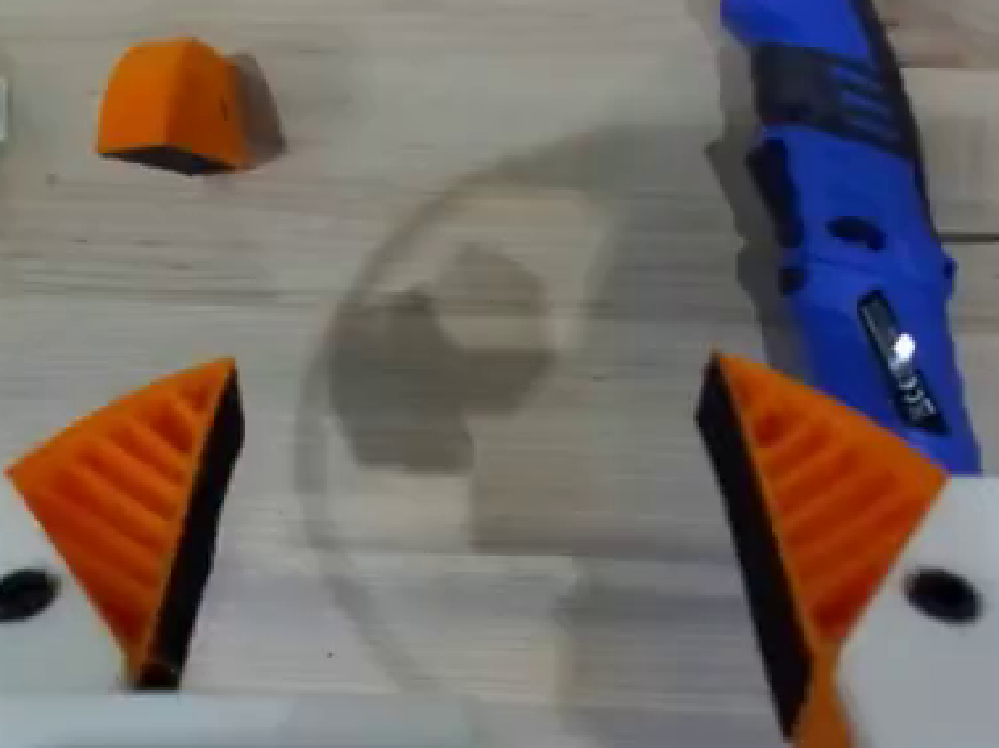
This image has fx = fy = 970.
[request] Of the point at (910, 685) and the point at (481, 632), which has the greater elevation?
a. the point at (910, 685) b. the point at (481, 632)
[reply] a
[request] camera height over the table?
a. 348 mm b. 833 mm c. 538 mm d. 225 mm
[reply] a
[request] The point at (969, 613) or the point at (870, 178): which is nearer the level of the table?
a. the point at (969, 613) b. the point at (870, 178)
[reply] b
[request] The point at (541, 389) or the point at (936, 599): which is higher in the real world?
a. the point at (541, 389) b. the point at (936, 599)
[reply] b
